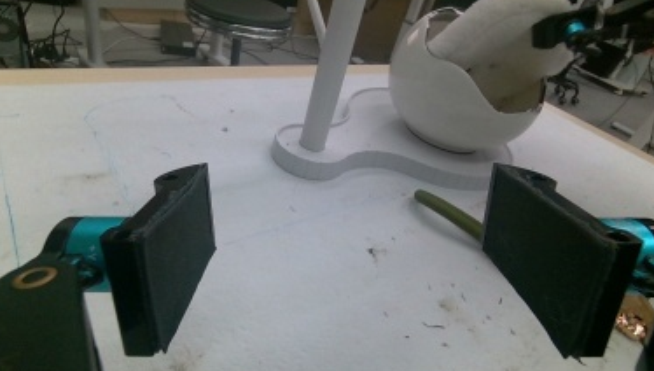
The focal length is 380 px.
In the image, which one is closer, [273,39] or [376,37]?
[273,39]

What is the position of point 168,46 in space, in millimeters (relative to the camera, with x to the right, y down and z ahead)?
(-840, -738, 1976)

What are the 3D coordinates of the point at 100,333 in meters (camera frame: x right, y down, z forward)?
(-0.094, 0.061, 0.153)

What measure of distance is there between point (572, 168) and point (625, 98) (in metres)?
4.126

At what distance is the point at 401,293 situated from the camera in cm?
21.4

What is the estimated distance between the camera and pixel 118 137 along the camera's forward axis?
26.1cm

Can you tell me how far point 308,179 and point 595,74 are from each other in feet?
14.288

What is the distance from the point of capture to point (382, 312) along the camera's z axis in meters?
0.200

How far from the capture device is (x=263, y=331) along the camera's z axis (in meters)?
0.174

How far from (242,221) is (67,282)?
0.167 metres

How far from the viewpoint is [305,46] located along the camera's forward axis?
8.632ft

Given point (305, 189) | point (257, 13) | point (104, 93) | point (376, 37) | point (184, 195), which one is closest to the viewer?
point (184, 195)

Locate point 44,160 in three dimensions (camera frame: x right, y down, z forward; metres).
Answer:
(-0.173, -0.016, 0.225)

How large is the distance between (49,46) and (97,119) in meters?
1.764

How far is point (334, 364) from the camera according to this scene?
0.170 m

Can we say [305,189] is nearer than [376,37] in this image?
Yes

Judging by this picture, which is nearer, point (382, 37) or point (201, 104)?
point (201, 104)

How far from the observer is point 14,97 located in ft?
0.876

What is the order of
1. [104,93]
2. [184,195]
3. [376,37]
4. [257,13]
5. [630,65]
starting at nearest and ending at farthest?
[184,195], [104,93], [257,13], [376,37], [630,65]

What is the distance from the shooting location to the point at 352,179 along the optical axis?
0.293 m

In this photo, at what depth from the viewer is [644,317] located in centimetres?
23.8

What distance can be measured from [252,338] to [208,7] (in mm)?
1030

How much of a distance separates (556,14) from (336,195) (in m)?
0.204
